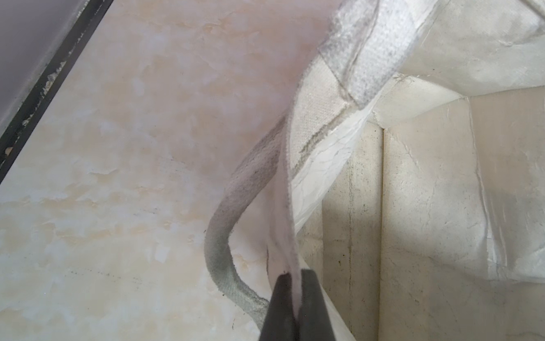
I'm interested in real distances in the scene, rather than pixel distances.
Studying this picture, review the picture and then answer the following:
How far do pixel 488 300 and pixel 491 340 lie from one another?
0.099ft

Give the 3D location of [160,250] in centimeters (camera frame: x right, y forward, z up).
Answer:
(-11.6, 31.2, -7.6)

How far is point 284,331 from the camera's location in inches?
2.90

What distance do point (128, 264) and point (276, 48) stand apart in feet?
1.03

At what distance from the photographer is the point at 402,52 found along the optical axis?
96 mm

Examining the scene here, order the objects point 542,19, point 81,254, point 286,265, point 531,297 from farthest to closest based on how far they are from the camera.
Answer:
1. point 81,254
2. point 531,297
3. point 542,19
4. point 286,265

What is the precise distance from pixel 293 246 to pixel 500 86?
235mm

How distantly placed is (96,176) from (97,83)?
11.0cm

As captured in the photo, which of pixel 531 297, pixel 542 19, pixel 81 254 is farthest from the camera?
pixel 81 254

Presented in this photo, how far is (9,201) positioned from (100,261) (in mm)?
108

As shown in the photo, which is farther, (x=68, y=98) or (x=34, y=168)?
(x=68, y=98)

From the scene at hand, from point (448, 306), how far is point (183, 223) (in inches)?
11.18

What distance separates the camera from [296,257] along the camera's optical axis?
0.09 meters

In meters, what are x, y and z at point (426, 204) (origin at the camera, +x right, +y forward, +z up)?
(0.179, 0.314, -0.035)

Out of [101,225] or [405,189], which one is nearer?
[101,225]

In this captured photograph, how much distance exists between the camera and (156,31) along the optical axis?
0.38 metres

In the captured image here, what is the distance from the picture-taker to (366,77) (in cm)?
9.8

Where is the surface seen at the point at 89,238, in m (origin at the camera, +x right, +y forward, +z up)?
(-0.184, 0.306, -0.062)

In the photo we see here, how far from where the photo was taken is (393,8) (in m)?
0.09

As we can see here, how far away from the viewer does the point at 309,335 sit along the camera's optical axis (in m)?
0.07

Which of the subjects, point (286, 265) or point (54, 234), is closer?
point (286, 265)

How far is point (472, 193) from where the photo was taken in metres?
0.28

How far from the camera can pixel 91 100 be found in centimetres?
33.9
